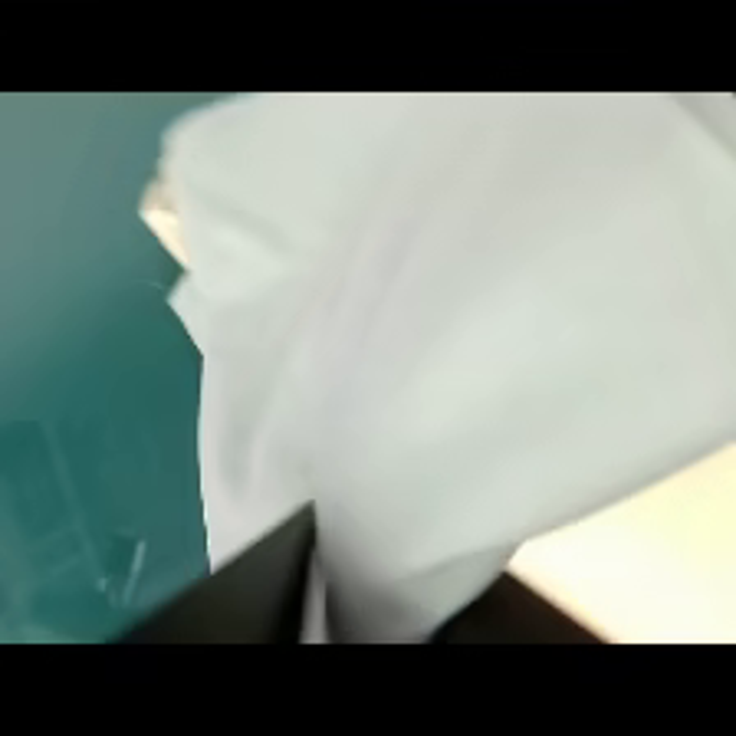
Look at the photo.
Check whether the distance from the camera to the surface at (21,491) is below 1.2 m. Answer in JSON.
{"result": true}
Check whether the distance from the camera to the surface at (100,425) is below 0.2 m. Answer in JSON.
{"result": false}
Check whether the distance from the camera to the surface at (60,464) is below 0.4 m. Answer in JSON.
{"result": false}
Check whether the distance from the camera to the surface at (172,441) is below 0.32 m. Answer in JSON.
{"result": false}
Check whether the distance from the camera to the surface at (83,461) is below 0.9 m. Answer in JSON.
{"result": true}
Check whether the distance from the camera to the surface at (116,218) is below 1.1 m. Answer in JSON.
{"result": true}
